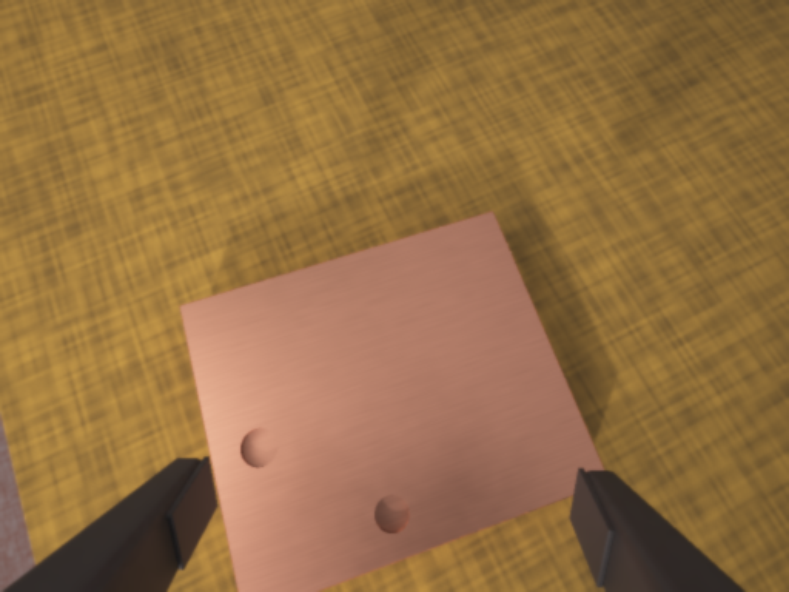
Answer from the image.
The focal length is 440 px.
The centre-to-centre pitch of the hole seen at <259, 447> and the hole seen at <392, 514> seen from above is 5 cm.
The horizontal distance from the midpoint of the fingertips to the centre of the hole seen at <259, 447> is 5 cm.
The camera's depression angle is 74°.
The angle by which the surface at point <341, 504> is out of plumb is 90°.
